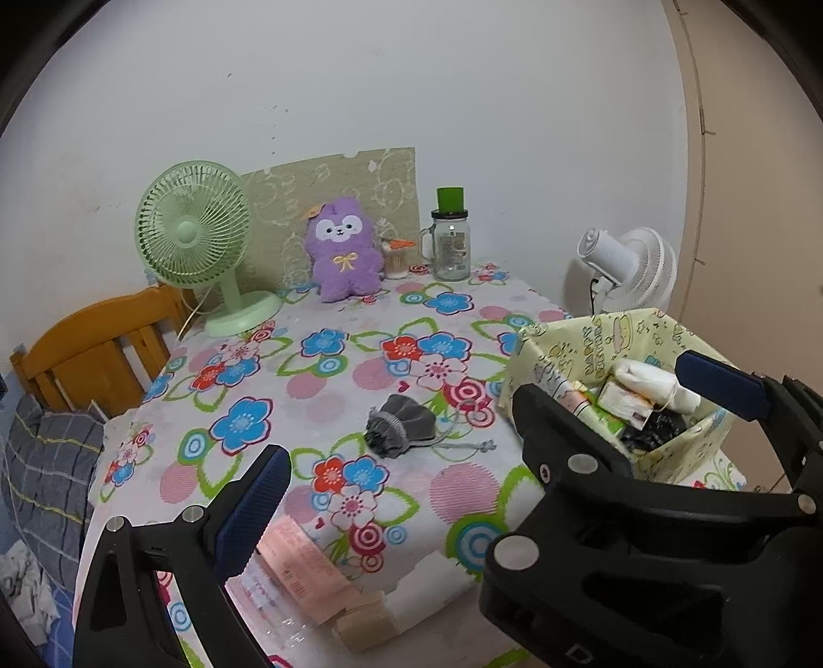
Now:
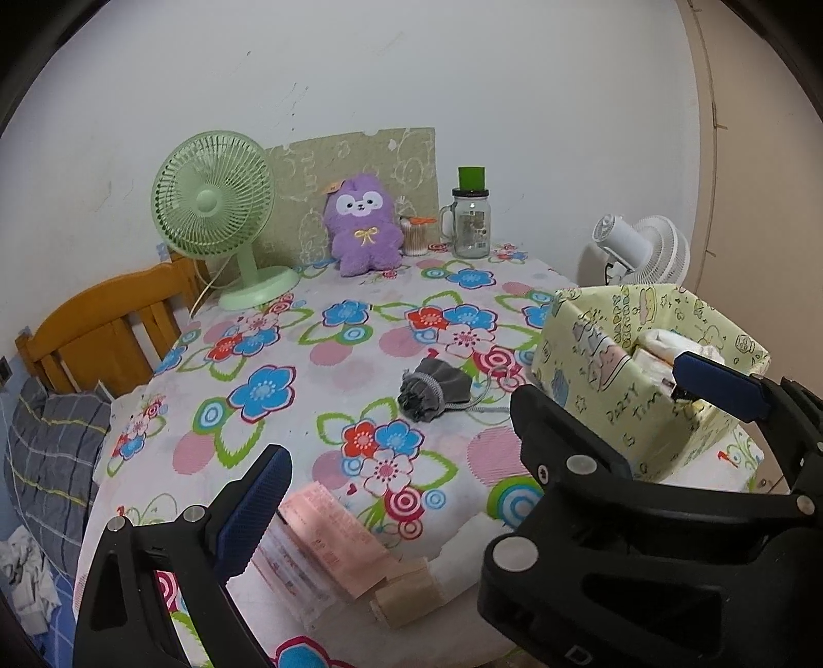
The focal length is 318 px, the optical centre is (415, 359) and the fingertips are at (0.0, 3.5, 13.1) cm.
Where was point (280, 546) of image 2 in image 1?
[253, 575]
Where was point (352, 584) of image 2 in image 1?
[316, 612]
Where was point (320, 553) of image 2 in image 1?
[288, 582]
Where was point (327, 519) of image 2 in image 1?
[296, 551]
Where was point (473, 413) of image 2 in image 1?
[439, 449]
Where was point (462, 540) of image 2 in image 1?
[418, 575]
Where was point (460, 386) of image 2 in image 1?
[424, 424]
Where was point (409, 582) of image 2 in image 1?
[366, 613]
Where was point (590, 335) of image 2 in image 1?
[549, 378]
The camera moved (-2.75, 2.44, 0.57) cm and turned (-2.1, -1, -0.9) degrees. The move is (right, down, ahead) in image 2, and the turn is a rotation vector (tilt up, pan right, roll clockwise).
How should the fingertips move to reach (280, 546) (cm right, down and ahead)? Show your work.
Same point in image 1: (253, 575)
Lens distortion: too large to triangulate
Depth: about 16.6 cm
Right of the camera: about -8.7 cm
Down from the camera: about 12.2 cm
Offset = (right, down, depth) - fingertips = (-8.7, 12.2, 16.6) - (0.0, 3.5, 13.1) = (-8.7, 8.7, 3.5) cm
Is that point where the fingertips would close? no
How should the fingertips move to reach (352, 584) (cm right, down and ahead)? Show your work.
Same point in image 1: (316, 612)
Lens distortion: too large to triangulate
Depth: about 15.4 cm
Right of the camera: about -3.8 cm
Down from the camera: about 13.7 cm
Offset = (right, down, depth) - fingertips = (-3.8, 13.7, 15.4) - (0.0, 3.5, 13.1) = (-3.8, 10.2, 2.3) cm
Is that point where the fingertips would close? no
